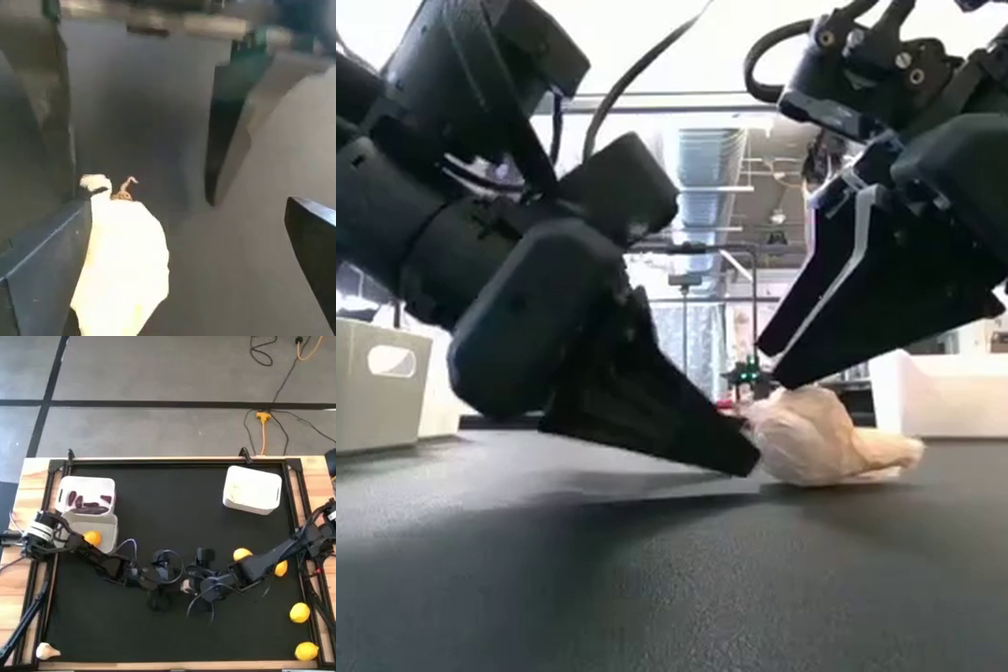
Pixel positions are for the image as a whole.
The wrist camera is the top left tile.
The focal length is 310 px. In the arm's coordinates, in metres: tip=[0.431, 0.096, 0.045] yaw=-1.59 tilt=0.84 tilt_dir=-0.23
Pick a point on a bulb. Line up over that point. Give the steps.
Bulb: pixel (121, 264)
Spot straight below the gripper: (164, 246)
Offset right in the picture ≈ -0.024 m
Offset up in the picture ≈ -0.014 m
Picture right, in the arm's axes = (cos(yaw), sin(yaw)) = (cos(-1.59), sin(-1.59)) = (-0.019, -1.000)
Picture up, in the arm's axes = (-sin(yaw), cos(yaw)) = (1.000, -0.019)
Move = offset right · picture right + offset up · picture up = -0.024 · (-0.019, -1.000) + (-0.014) · (1.000, -0.019) = (-0.014, 0.024) m
Target = tip + move = (0.431, 0.096) + (-0.014, 0.024) = (0.417, 0.120) m
Length of the move = √((-0.014)² + 0.024²) = 0.028 m
Already lined up (within 0.02 m)? 0.028 ≥ 0.02, so no
